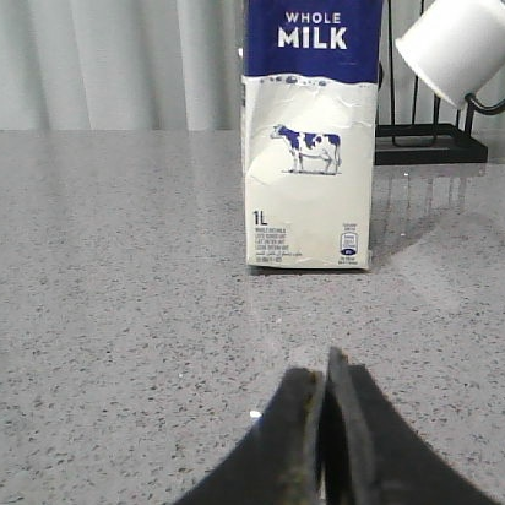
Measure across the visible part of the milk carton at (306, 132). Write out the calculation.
True size ≈ 7.2 cm
Edge pixels: (241, 131), (372, 135)
Size in the image = √((372 − 241)² + (135 − 131)²) = 131 px
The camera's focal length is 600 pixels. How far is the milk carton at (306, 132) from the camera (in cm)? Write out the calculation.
Depth = focal length × true size ÷ size in the image = 600 × 7.2 ÷ 131 = 33.0 cm
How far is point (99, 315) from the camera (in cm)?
31.8
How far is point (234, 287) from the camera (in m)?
0.348
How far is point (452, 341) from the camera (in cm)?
29.4
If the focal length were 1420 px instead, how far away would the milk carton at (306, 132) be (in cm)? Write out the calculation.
Depth = focal length × true size ÷ size in the image = 1420 × 7.2 ÷ 131 = 78.0 cm
